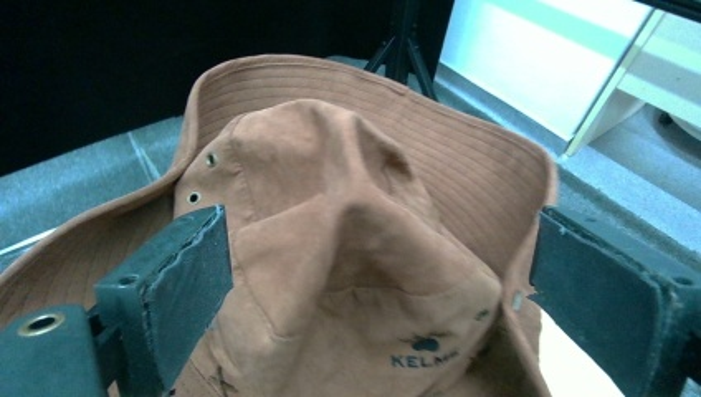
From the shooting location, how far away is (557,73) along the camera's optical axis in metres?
1.307

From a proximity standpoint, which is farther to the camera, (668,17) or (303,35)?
(303,35)

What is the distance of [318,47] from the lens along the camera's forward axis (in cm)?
160.2

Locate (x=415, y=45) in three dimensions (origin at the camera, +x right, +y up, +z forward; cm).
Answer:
(26.2, 60.8, 142.8)

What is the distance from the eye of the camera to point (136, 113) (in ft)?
4.309

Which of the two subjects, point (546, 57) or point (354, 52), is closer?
point (546, 57)

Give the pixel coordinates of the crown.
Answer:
[356, 215]

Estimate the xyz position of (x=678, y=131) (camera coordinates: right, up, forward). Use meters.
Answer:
(1.457, 0.295, 1.583)

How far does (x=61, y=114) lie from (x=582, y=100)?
1.783 m

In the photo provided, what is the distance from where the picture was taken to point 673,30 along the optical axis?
1046 millimetres

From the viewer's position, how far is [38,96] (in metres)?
1.074

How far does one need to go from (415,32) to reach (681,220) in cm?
118.7

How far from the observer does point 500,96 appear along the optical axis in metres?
1.535

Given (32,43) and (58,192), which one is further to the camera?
(58,192)

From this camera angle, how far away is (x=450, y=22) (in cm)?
151.6

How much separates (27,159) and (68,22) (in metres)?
0.503

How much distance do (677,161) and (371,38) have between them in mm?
1414

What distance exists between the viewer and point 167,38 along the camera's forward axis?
1190 millimetres
